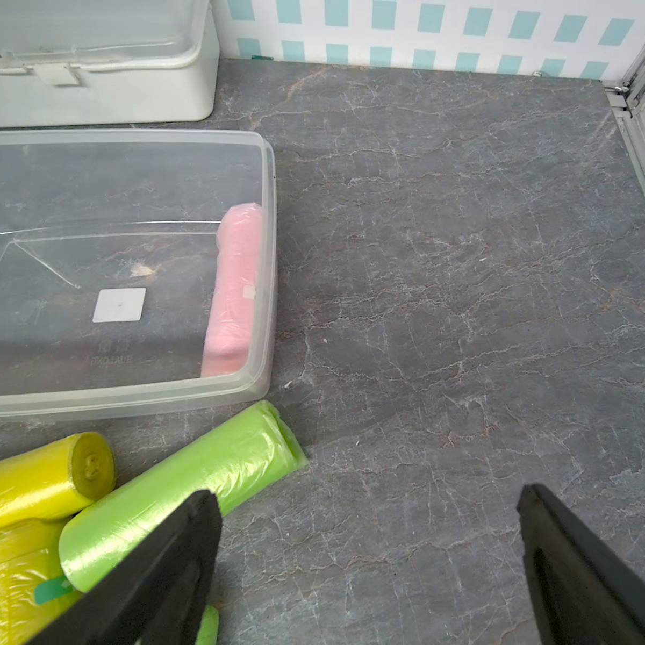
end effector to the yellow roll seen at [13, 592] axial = 5.2 centimetres
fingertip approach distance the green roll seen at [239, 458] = 11.3 centimetres
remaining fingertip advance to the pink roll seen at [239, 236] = 23.1 centimetres
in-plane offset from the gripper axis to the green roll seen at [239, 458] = 8.7 centimetres left, 10.2 centimetres down
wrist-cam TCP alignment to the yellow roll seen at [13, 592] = 19.9 centimetres left, 13.4 centimetres down
